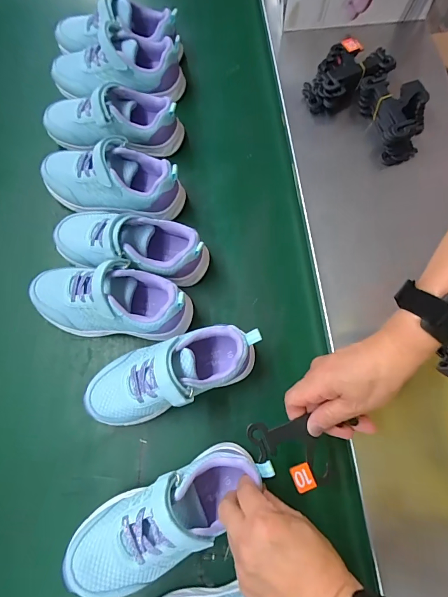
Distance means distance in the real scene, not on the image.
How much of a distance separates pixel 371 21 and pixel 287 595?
72.1 cm

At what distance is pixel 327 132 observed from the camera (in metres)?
0.52

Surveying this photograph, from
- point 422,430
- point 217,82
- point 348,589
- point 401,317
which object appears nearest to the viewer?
point 348,589

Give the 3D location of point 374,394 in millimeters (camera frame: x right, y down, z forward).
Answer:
(124, 80, 296)

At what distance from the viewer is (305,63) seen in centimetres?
61.1

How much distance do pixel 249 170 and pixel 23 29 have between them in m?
0.57

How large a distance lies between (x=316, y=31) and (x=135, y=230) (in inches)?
17.51

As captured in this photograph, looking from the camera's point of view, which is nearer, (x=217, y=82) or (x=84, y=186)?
(x=84, y=186)

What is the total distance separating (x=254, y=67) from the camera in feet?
1.89

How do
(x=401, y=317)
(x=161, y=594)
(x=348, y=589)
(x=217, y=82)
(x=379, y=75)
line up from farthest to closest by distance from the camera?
(x=217, y=82), (x=379, y=75), (x=161, y=594), (x=401, y=317), (x=348, y=589)

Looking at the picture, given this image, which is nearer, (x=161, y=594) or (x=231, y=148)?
(x=161, y=594)

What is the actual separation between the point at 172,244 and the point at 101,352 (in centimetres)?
15.8

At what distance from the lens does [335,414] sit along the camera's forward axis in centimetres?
31.6

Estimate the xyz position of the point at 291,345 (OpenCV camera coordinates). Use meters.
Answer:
(0.078, 0.055, 0.419)

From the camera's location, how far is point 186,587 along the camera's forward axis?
0.36m

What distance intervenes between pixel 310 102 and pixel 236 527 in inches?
20.57

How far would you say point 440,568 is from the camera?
1.273 ft

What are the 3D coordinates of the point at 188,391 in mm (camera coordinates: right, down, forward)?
(-35, 90, 347)

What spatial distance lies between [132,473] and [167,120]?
17.01 inches

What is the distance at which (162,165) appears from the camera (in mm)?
444

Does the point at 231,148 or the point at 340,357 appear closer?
the point at 340,357

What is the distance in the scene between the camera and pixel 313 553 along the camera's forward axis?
256mm

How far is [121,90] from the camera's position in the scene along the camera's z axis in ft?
1.55
